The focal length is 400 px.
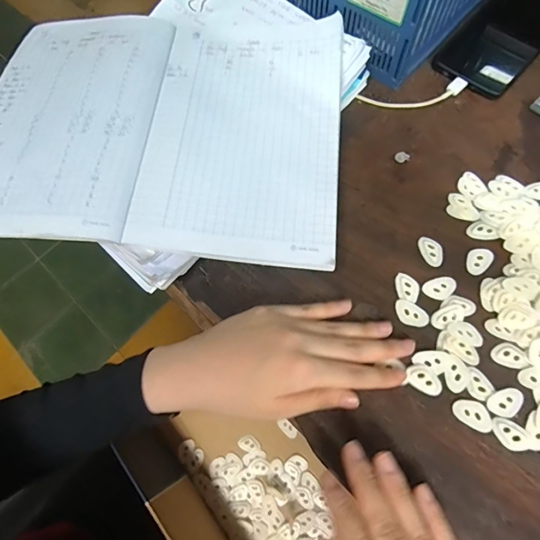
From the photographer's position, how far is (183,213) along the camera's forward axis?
322 millimetres

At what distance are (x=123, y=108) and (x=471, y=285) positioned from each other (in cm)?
33.5

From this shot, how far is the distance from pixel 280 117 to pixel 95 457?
468 mm

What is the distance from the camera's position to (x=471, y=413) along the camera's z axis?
296mm

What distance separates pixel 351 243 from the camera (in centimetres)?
34.6

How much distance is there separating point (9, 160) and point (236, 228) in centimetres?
21.9

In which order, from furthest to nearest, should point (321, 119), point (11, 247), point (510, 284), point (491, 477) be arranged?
point (11, 247)
point (321, 119)
point (510, 284)
point (491, 477)

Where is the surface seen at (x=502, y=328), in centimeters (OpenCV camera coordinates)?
(17.5, 4.3, 31.5)

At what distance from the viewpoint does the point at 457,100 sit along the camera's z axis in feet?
1.29

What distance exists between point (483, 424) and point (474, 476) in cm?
3.5

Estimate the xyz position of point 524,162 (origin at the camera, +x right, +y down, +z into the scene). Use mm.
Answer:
(229, -98, 368)

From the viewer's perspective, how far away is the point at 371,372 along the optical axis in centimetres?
29.2

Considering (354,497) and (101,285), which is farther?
(101,285)

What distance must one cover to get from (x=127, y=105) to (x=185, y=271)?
16.6 centimetres

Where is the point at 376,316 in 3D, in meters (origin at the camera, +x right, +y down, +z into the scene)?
(0.084, 0.036, 0.324)

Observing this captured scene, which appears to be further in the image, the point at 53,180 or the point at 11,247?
the point at 11,247

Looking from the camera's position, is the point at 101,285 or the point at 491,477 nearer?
the point at 491,477

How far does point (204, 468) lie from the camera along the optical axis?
46.1 centimetres

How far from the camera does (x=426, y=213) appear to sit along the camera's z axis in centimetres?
35.4

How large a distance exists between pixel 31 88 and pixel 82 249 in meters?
0.77

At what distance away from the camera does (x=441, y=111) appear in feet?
1.27

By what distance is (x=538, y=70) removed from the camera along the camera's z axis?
396mm

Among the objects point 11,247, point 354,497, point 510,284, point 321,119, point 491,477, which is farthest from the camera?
point 11,247
